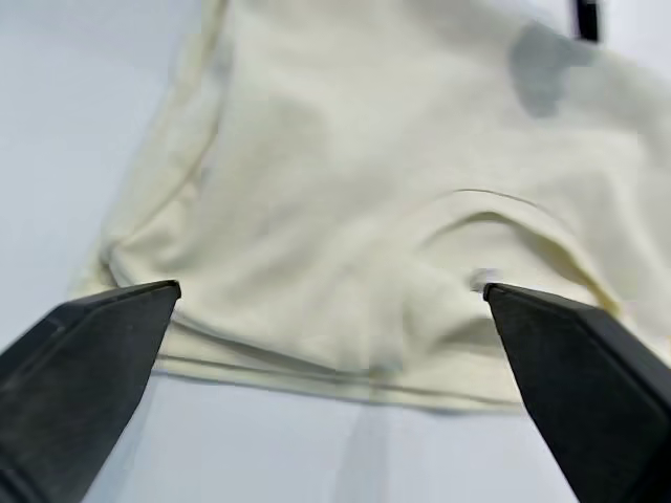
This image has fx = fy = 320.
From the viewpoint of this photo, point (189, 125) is 12.6 centimeters away.
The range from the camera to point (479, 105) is 18.2 centimeters.
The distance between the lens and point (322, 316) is 12.4 centimeters.
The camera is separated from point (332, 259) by 12.8 centimeters.
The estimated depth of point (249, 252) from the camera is 12.1 centimeters.
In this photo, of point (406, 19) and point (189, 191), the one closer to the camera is point (189, 191).
